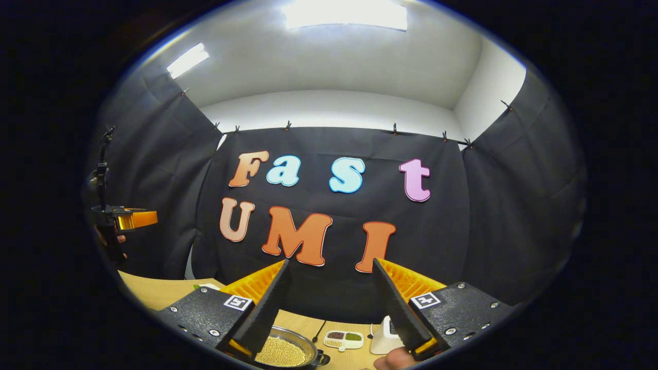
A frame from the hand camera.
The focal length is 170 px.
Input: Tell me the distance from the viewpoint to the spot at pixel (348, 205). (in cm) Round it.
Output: 73 cm
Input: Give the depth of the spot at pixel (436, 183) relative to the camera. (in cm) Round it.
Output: 70 cm
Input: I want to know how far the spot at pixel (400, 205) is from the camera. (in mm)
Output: 696 mm
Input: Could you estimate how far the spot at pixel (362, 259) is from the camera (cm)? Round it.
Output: 66 cm
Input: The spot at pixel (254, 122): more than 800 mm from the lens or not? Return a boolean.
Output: True
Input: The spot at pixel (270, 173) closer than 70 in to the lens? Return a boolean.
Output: True
